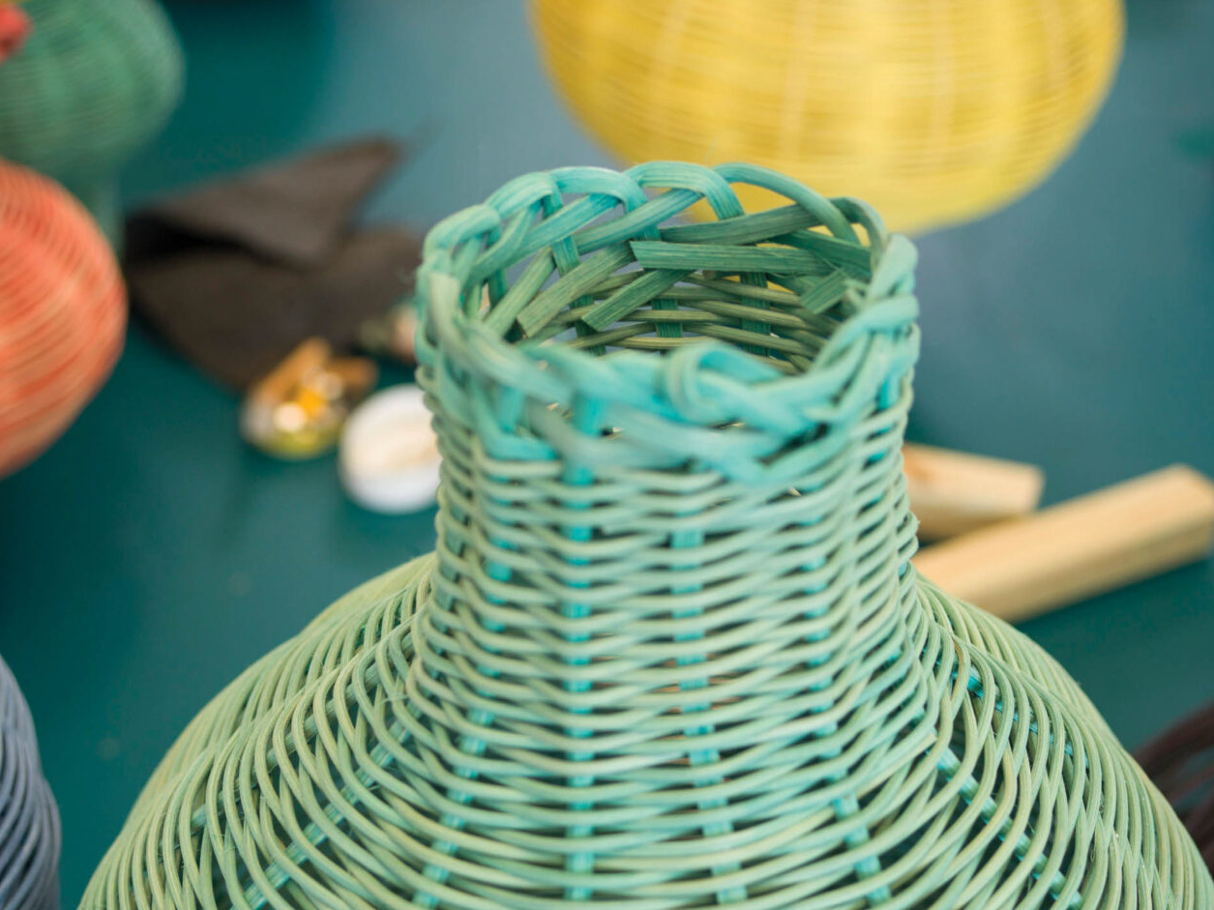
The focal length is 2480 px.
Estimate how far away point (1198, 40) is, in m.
1.17
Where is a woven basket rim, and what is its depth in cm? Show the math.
Pixel: (688, 370)
Endpoints: (417, 281), (916, 339)
Apparent span = sqrt((916 - 417)^2 + (339 - 281)^2) = 502 px
Real span ≈ 8.3 cm
Depth = focal length * real span / apparent span = 2480 * 8.3 / 502 = 41.0 cm
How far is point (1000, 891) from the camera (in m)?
0.43
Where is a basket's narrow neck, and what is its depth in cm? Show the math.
Pixel: (666, 581)
Endpoints: (427, 604), (910, 554)
Apparent span = sqrt((910 - 427)^2 + (604 - 554)^2) = 486 px
Real span ≈ 8.1 cm
Depth = focal length * real span / apparent span = 2480 * 8.1 / 486 = 41.3 cm
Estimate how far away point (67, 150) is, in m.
0.86
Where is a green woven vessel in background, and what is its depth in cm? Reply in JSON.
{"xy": [80, 86], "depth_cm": 84.9}
